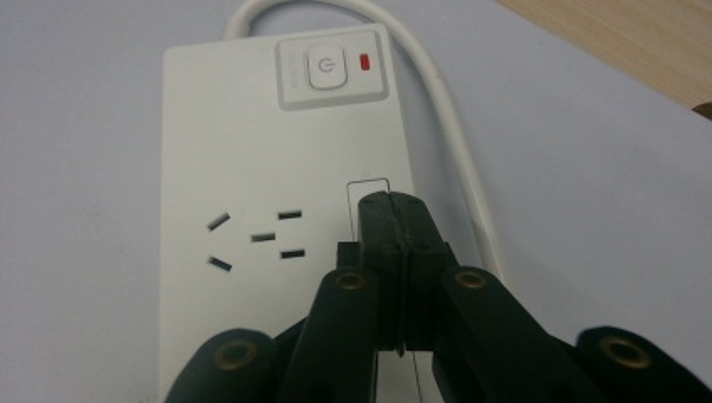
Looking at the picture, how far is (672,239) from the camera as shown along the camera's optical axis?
5.37 inches

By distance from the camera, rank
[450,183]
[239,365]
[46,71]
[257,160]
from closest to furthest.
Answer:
[239,365] → [257,160] → [450,183] → [46,71]

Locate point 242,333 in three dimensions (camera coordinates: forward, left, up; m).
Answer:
(0.062, 0.019, -0.023)

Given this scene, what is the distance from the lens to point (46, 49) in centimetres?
17.0

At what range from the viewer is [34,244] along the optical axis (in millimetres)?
144

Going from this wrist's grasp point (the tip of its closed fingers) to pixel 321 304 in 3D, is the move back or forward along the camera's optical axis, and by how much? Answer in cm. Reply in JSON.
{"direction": "back", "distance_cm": 4.7}

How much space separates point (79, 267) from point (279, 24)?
0.424 feet

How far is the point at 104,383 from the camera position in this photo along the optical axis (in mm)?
129

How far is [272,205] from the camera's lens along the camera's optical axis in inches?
4.68

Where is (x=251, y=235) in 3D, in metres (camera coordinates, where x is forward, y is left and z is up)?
(0.117, 0.033, -0.011)

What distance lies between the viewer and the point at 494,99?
0.501 ft

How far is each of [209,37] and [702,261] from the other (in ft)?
0.723

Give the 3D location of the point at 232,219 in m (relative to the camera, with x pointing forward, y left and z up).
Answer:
(0.118, 0.040, -0.006)

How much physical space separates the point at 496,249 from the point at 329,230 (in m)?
0.053

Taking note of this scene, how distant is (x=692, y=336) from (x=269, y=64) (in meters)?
0.178

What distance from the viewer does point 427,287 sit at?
75 mm

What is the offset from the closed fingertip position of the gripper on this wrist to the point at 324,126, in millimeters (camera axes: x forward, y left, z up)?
(13, 19, 32)

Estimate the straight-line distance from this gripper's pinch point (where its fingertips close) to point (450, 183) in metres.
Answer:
0.045

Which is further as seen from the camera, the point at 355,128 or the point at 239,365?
the point at 355,128

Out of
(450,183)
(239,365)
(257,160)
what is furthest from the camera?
(450,183)

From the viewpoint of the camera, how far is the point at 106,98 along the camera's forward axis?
0.161m

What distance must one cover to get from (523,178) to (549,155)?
1.5 centimetres

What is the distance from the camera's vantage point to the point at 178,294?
0.114 meters

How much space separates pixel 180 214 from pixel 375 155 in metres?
0.067

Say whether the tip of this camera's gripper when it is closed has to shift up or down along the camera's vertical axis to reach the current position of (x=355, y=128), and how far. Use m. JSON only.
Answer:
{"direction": "up", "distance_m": 0.031}

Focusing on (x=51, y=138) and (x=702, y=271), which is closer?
(x=702, y=271)
